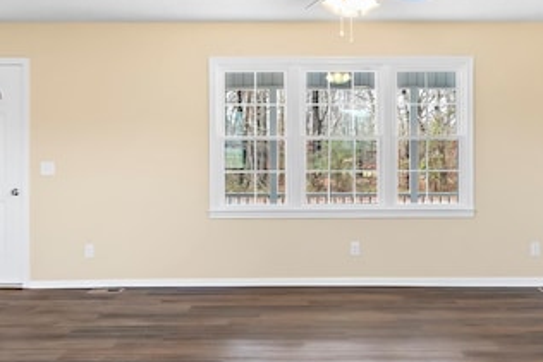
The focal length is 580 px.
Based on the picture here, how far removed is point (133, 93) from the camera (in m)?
5.49

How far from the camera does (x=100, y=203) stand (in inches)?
217

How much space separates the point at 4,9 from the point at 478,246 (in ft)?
15.3

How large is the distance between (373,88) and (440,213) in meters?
1.35

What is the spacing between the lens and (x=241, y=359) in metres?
3.52

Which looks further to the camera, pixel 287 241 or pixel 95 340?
pixel 287 241

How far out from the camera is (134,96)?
5.49 metres

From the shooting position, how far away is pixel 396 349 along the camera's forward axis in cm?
361

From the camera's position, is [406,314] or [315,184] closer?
[406,314]

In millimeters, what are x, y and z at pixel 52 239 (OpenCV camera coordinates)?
(-2024, 542, 5544)

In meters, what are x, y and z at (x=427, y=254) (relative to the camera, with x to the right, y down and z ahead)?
(1.48, 0.70, 5.34)

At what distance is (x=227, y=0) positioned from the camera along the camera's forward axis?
15.2 ft

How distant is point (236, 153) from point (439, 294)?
2.28m

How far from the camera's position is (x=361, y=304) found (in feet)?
15.5

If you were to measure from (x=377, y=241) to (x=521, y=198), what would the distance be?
1416 millimetres

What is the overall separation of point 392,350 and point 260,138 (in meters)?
2.58

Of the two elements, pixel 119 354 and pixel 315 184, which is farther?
pixel 315 184

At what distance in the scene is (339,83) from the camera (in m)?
5.47

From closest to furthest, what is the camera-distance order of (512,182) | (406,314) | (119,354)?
(119,354) → (406,314) → (512,182)

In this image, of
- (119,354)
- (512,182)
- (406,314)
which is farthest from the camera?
(512,182)

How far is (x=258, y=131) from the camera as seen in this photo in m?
5.54

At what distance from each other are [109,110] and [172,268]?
62.7 inches

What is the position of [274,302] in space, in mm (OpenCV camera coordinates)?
(34, 1023, 4852)
